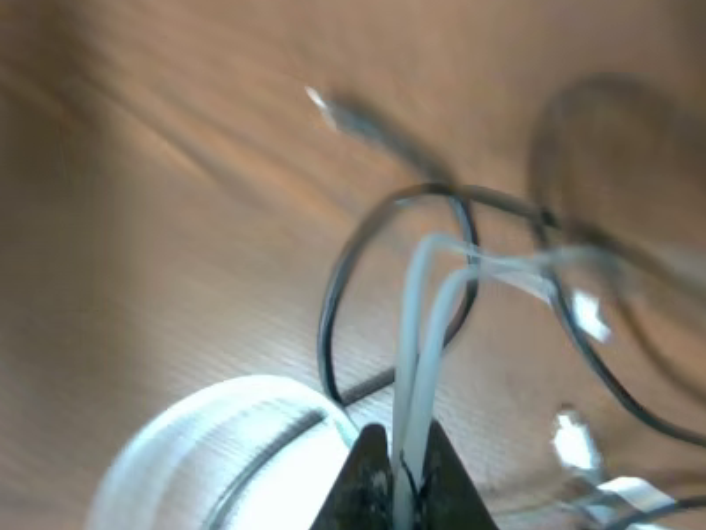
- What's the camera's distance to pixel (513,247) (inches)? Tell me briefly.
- Pixel (513,247) sits about 9.3 inches away.
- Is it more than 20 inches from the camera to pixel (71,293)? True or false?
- False.
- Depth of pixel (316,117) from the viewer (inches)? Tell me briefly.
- Roughly 10.0 inches from the viewpoint.
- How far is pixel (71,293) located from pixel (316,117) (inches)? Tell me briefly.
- About 5.5 inches.
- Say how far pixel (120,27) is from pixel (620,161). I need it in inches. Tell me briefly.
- approx 9.2 inches
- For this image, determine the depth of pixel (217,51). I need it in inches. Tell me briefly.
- Roughly 10.4 inches from the viewpoint.
